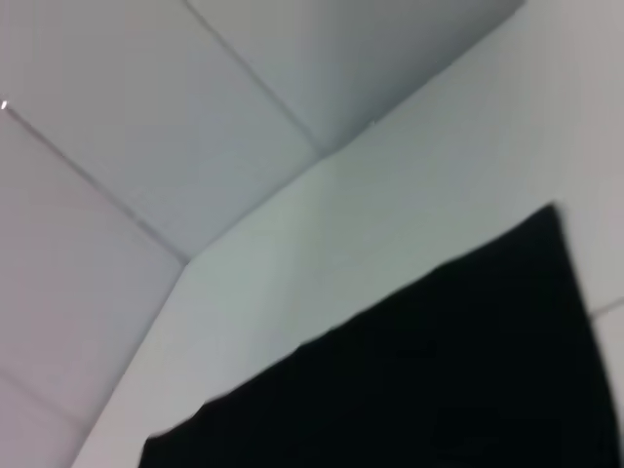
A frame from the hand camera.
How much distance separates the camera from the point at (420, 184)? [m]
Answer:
0.660
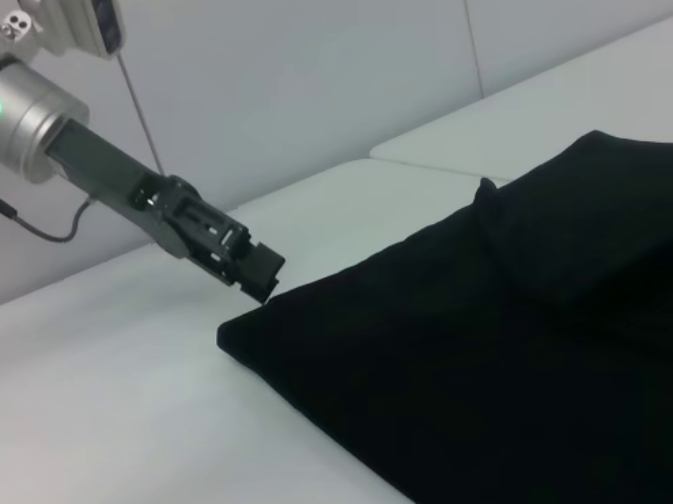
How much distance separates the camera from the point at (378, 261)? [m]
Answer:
0.570
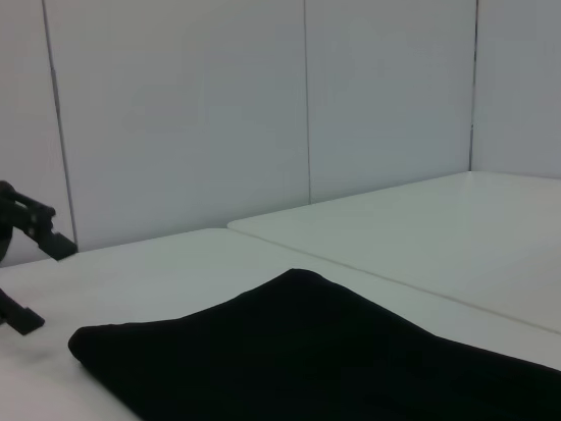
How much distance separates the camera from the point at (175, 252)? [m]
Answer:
0.773
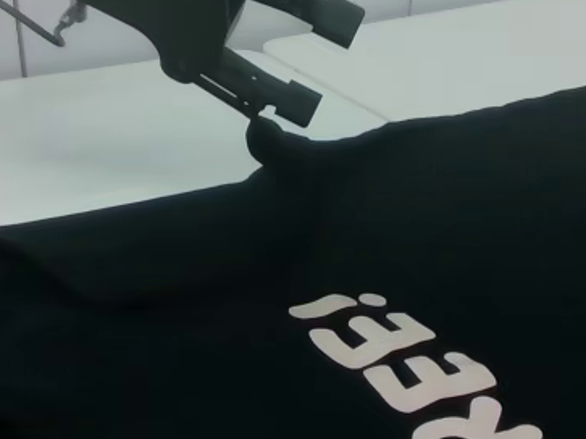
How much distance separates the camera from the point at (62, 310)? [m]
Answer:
0.467
